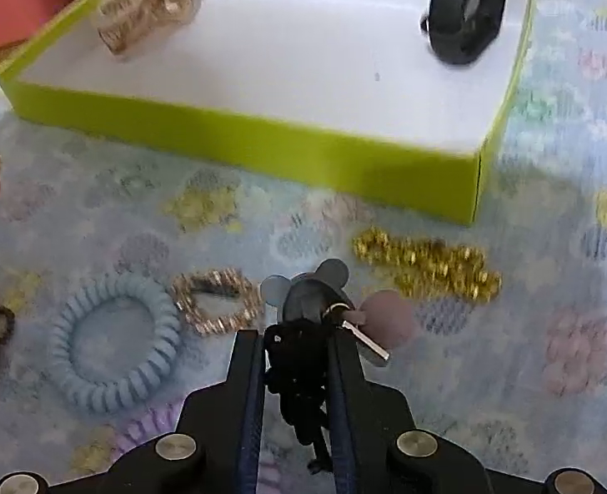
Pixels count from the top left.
estimated depth of the black mouse-eared charm near <303, 325>	122 millimeters
d_depth(the spot at <259, 75>, the spot at <472, 450>)	120 millimeters
Distance (the black mouse-eared charm near <303, 325>, the spot at <388, 209>)	77 millimeters
depth reading for the spot at <388, 209>	184 millimeters
greater camera distance (the spot at <158, 137>, the spot at <276, 32>)	The spot at <276, 32>
dist the spot at <466, 375> to the spot at <276, 32>	215 millimeters
distance to the spot at <466, 375> minus distance to the spot at <338, 390>	43 millimeters
